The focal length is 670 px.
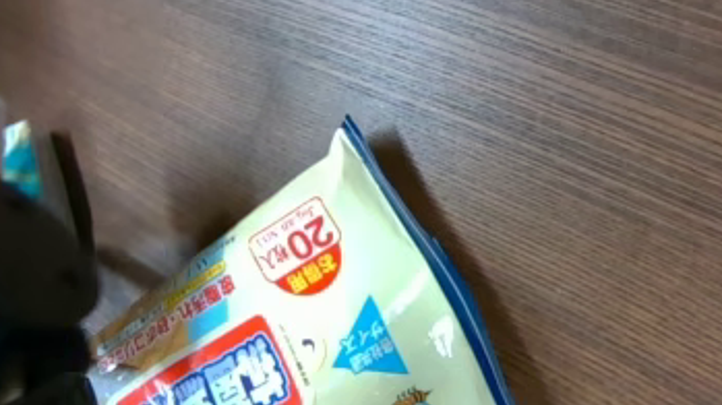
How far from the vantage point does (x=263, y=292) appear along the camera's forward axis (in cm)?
27.9

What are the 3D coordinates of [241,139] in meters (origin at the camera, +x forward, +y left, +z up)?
(0.314, 0.054, 0.029)

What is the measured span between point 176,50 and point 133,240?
96mm

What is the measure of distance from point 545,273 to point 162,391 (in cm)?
16.7

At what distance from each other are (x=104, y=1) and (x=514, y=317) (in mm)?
261

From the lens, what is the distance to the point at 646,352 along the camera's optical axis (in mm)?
232

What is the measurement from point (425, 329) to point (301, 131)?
4.11 inches

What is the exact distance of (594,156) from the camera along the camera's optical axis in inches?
9.44

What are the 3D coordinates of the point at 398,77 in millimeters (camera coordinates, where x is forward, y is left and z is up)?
(276, -16, 52)

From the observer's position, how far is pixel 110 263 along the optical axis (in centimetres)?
35.2

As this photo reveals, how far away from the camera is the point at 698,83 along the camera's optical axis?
0.223 meters

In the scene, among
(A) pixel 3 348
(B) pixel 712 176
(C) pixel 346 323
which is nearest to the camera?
(A) pixel 3 348

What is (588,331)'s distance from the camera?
0.792 feet

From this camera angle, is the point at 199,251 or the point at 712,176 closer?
the point at 712,176

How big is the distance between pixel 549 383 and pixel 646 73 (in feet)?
0.392

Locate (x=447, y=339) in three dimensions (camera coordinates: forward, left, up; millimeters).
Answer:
(249, -33, -51)

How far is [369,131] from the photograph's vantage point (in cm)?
28.3

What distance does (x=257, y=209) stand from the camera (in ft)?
0.951

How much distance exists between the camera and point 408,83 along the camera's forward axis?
0.900 ft

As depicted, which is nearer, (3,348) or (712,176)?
(3,348)

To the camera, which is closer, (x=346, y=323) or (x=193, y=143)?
(x=346, y=323)

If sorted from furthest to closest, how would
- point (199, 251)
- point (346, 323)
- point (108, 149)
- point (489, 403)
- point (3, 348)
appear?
point (108, 149)
point (199, 251)
point (346, 323)
point (489, 403)
point (3, 348)

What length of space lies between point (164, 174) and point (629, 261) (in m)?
0.219
